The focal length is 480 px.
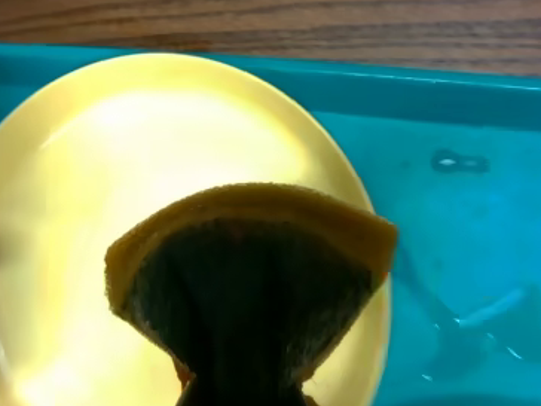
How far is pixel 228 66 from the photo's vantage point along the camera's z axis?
19.0cm

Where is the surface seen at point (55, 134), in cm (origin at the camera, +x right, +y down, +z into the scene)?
(-9.5, -3.0, 20.7)

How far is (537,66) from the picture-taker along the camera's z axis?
18.9 centimetres

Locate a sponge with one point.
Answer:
(253, 274)

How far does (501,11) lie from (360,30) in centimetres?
5.4

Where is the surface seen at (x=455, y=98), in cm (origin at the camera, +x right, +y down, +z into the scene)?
(7.0, -4.0, 18.9)

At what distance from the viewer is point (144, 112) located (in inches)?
8.03

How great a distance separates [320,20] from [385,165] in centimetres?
6.6

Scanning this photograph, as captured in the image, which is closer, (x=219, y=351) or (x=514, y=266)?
(x=219, y=351)

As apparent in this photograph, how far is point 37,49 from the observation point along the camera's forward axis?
209 mm

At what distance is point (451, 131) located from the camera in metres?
0.19

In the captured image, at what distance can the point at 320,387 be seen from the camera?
0.618ft

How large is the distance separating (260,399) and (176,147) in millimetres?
147

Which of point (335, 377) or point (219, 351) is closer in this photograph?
point (219, 351)

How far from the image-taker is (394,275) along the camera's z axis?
191 mm

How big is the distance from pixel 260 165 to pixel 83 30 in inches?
4.16

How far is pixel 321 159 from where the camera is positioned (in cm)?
19.1

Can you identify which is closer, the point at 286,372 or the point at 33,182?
the point at 286,372
